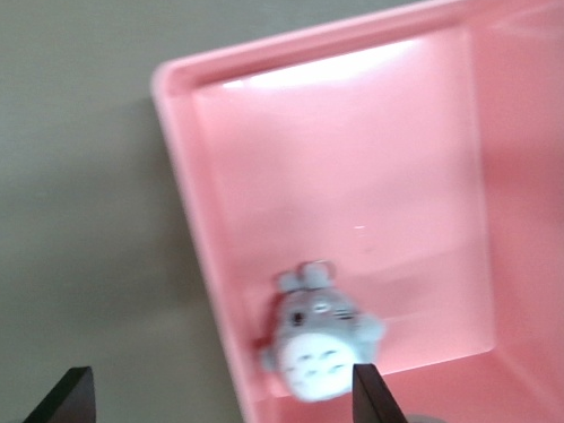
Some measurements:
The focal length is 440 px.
A vertical line starts at the photo's centre and slides sideways. To cross the pink bin @ (399, 144) before reaching a side edge, which way should it slide, right or left?
(A) right
(B) left
(A) right
If this photo were rotated 90 degrees counterclockwise, would the pink bin @ (399, 144) end up nearer the top or bottom?
(A) top
(B) bottom
(A) top
